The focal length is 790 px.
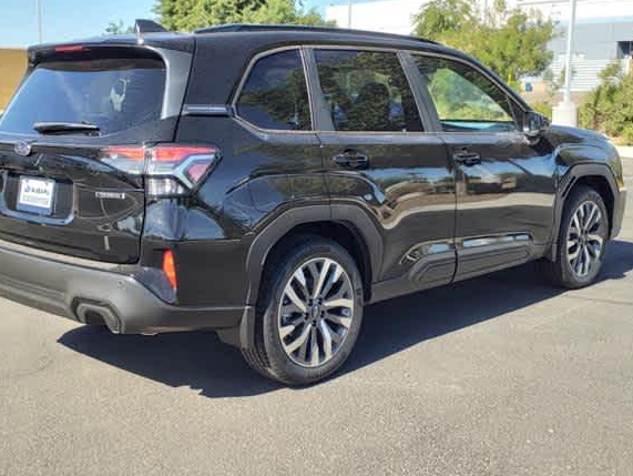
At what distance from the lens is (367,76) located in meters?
4.50

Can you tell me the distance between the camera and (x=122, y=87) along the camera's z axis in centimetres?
380

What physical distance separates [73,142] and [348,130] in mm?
1446

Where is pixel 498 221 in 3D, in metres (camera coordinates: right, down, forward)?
(1.19, -0.11, 5.19)

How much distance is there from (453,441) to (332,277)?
1.09 m

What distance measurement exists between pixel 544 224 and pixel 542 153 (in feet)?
1.66

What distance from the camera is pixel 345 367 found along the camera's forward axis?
176 inches

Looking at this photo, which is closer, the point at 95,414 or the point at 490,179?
the point at 95,414

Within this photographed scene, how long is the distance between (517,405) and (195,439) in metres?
1.59

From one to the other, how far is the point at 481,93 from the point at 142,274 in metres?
2.87

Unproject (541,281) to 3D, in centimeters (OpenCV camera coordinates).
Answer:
(180, 35, 634)

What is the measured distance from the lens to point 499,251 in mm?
5249

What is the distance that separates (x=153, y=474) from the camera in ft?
10.7

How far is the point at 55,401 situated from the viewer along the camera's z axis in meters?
4.01

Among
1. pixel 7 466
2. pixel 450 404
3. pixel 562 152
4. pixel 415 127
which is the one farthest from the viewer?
pixel 562 152

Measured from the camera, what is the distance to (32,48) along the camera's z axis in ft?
14.2

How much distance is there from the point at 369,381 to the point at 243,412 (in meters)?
0.76

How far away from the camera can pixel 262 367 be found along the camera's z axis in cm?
406

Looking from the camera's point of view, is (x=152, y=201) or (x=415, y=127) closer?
(x=152, y=201)

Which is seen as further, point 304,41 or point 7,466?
point 304,41

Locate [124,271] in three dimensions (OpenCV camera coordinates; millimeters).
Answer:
(-875, 152, 3584)

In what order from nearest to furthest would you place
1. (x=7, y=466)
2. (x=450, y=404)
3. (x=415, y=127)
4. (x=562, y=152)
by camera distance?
(x=7, y=466)
(x=450, y=404)
(x=415, y=127)
(x=562, y=152)

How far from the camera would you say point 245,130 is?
3.77 meters
